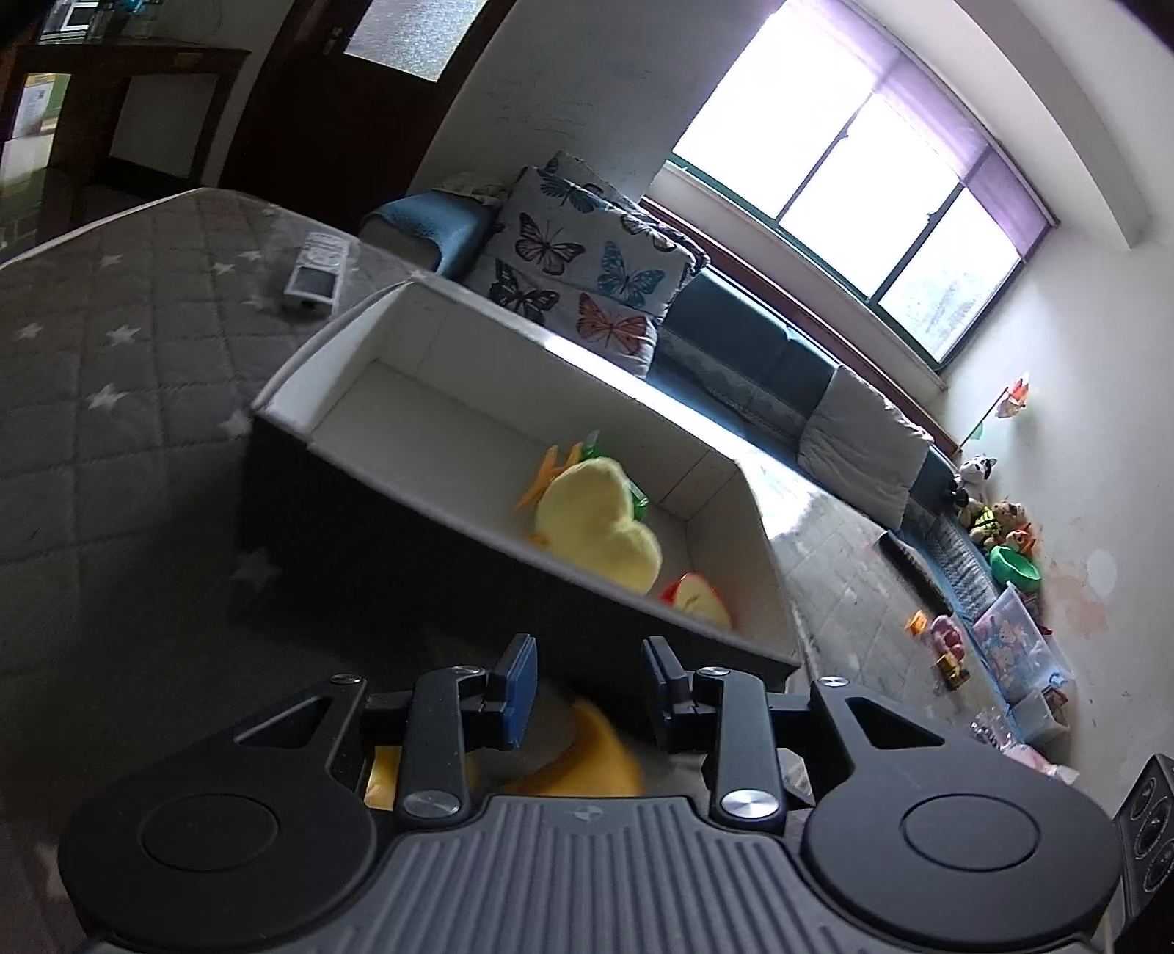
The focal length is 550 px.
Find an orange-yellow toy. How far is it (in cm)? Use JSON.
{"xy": [588, 756], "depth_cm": 18.6}
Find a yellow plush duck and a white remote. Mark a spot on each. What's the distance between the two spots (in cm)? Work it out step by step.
Yellow plush duck: at (595, 525), depth ≈ 27.8 cm
White remote: at (312, 272), depth ≈ 38.4 cm
Gap in the image plane ≈ 31.7 cm
Depth gap = 38.4 - 27.8 = 10.6 cm
Straight-line distance = √(gap in the image plane² + depth gap²) = √(31.7² + 10.6²) = 33.4 cm
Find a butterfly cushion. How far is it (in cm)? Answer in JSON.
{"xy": [580, 272], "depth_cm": 150.4}
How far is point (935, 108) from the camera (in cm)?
177.8
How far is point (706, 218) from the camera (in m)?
2.252
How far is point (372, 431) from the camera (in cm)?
30.2
